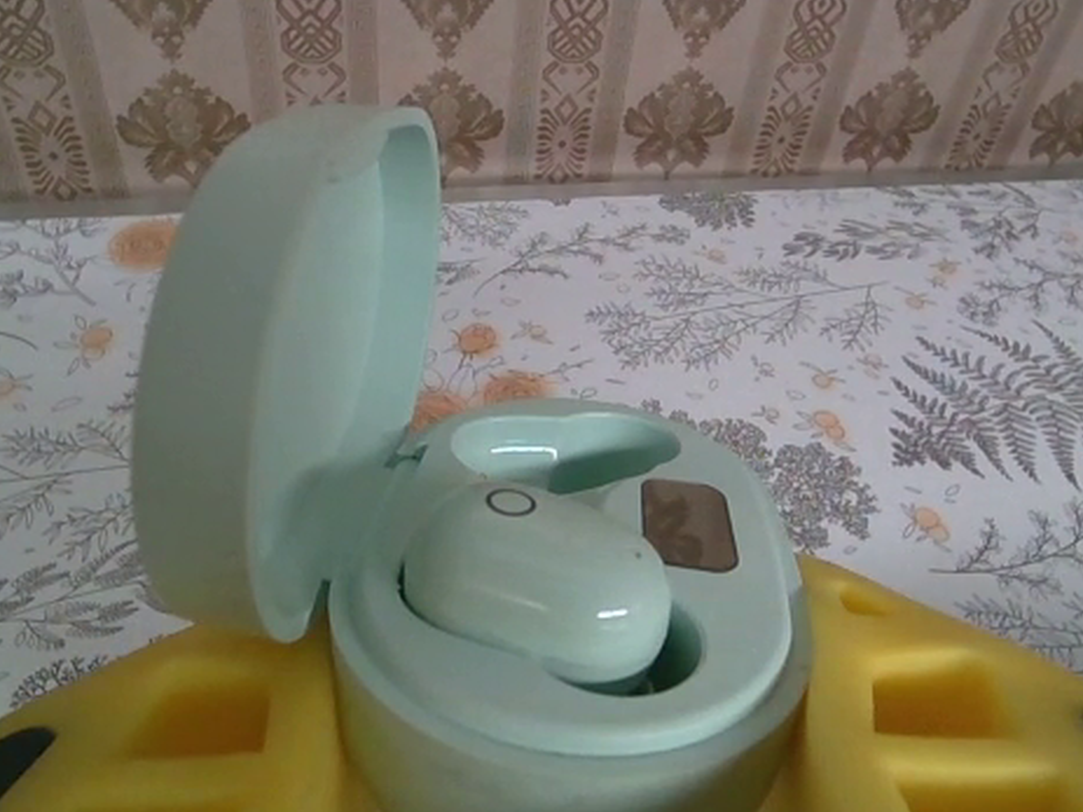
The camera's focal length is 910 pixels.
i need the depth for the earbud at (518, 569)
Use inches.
2.6 in
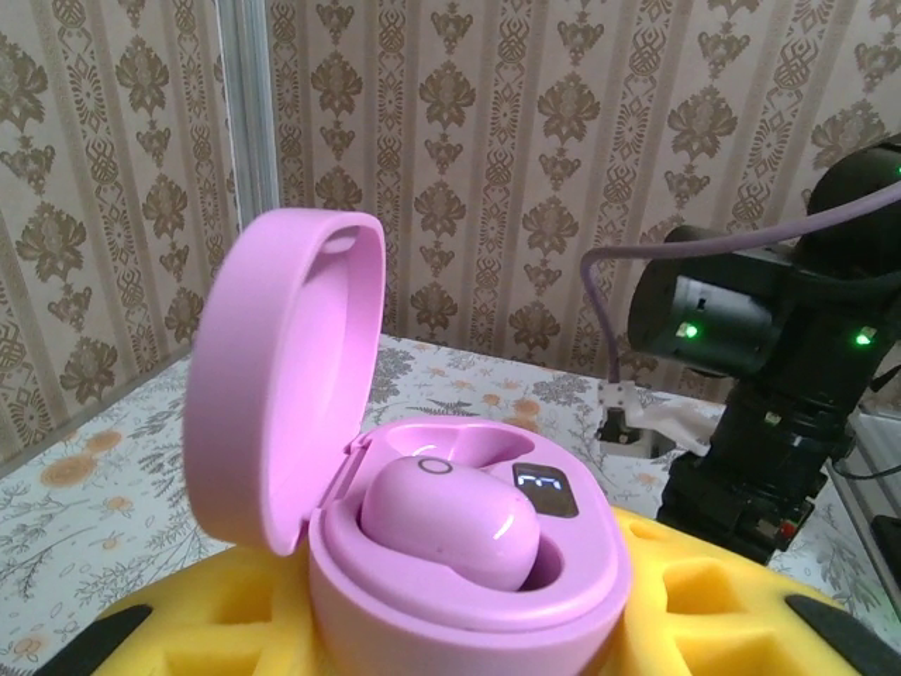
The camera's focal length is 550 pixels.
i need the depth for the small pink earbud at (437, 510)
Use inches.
2.6 in
